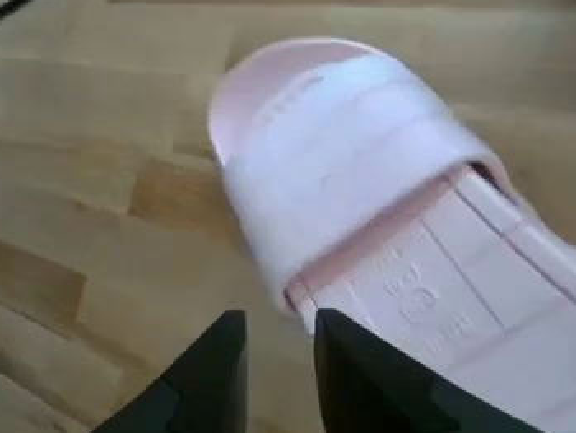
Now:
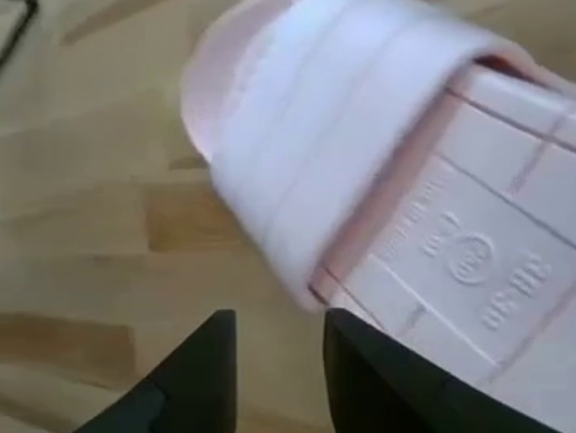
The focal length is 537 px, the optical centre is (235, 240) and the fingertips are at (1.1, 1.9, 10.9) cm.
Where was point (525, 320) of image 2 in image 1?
[444, 359]
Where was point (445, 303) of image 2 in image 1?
[388, 331]
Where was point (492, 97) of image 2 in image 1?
[473, 193]
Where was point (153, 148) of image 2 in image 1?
[164, 128]
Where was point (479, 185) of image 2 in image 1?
[443, 253]
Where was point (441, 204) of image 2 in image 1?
[411, 258]
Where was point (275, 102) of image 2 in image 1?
[307, 135]
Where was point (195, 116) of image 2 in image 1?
[220, 116]
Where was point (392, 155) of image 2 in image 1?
[386, 211]
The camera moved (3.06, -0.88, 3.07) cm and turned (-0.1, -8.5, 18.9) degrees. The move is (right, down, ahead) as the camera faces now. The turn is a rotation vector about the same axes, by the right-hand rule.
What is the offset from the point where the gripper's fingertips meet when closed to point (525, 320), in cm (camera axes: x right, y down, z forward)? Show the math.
Same point in image 1: (444, 359)
Lens distortion: small
Corrected for the turn = (444, 359) rotated by (0.1, 8.5, -18.9) degrees = (571, 274)
Disparity in x = 571 - 525 = 46 px
Pixels from centre = 571 - 235 = 336 px
Depth = (focal length * move right - pixels from centre * move ahead) / disparity = (537 * 3.06 - 336 * 3.07) / 46 = (1643.22 - 1031.52) / 46 = 611.7 / 46 = 13.3 cm
Right of the camera = (x - centre x) * depth / focal length = (525 - 235) * 13.3 / 537 = 7.2 cm
Down from the camera = (y - centre y) * depth / focal length = (320 - 240) * 13.3 / 537 = 2.0 cm
Offset = (right, down, depth) - fingertips = (7.2, 2.0, 13.3) - (1.1, 1.9, 10.9) = (6.1, 0.1, 2.4) cm
If I closed now, would that point be between the fingertips? no
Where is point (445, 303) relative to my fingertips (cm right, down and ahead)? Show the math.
Same point in image 1: (388, 331)
Lens distortion: small
Corrected for the turn = (388, 331) rotated by (0.1, 8.5, -18.9) degrees = (500, 264)
Disparity in x = 500 - 445 = 55 px
Pixels from centre = 500 - 235 = 265 px
Depth = (focal length * move right - pixels from centre * move ahead) / disparity = (537 * 3.06 - 265 * 3.07) / 55 = (1643.22 - 813.55) / 55 = 829.67 / 55 = 15.1 cm
Right of the camera = (x - centre x) * depth / focal length = (445 - 235) * 15.1 / 537 = 5.9 cm
Down from the camera = (y - centre y) * depth / focal length = (303 - 240) * 15.1 / 537 = 1.8 cm
Offset = (right, down, depth) - fingertips = (5.9, 1.8, 15.1) - (1.1, 1.9, 10.9) = (4.8, -0.1, 4.2) cm
If I closed now, would that point be between the fingertips? no
